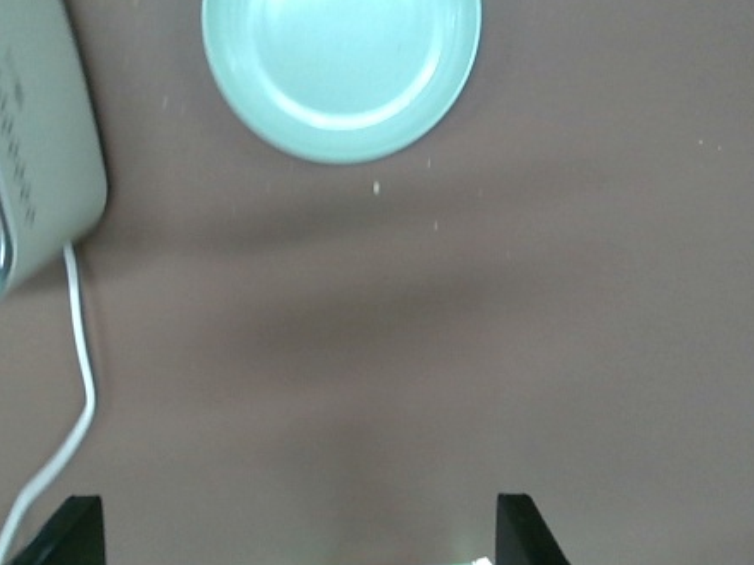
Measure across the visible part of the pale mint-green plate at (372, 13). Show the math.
Real size: about 19.9 cm
Endpoints: (203, 13), (480, 13)
Apparent size = 480 - 203 = 277 px
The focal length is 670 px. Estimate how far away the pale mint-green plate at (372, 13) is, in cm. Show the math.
Depth = focal length * real size / apparent size = 670 * 19.9 / 277 = 48.1 cm
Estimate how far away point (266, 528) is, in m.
0.641
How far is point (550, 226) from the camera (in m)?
0.547
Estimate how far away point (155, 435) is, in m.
0.608
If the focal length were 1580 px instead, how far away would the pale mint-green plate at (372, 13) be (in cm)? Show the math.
Depth = focal length * real size / apparent size = 1580 * 19.9 / 277 = 113.5 cm
